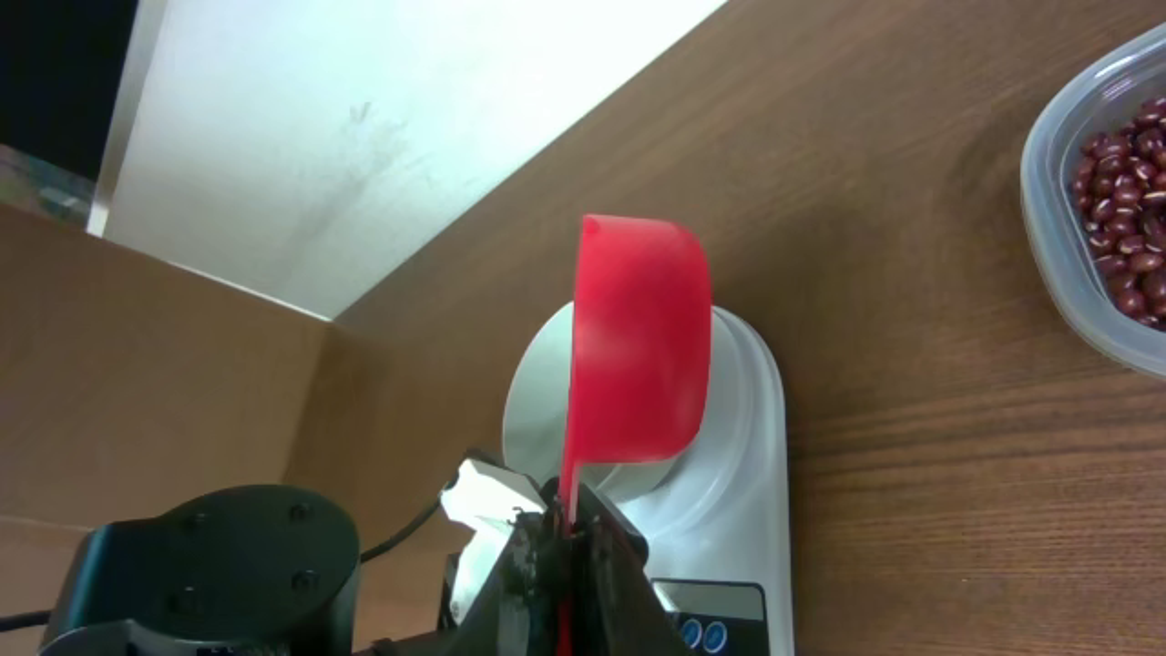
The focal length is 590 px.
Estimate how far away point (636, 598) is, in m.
0.07
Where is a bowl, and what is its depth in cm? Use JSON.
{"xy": [1099, 99], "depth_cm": 19.1}
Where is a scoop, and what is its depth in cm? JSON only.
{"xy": [642, 345], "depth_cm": 10.5}
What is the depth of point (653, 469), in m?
0.30
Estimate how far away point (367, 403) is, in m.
0.78
